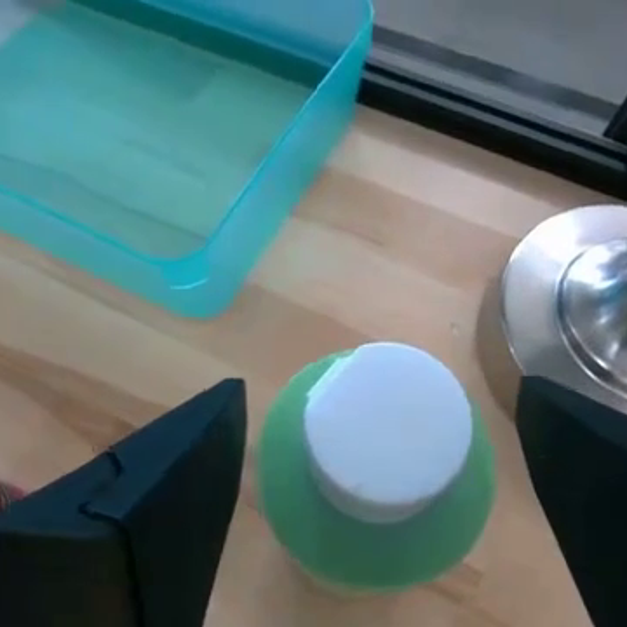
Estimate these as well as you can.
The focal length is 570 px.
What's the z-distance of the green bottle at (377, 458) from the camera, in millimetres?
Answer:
Estimated at 89 millimetres.
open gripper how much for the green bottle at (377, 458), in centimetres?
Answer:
Just about 4.7 centimetres.
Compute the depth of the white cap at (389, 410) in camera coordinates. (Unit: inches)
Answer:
Depth: 3.6 inches.
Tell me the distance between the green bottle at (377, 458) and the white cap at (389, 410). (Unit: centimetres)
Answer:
0.8 centimetres
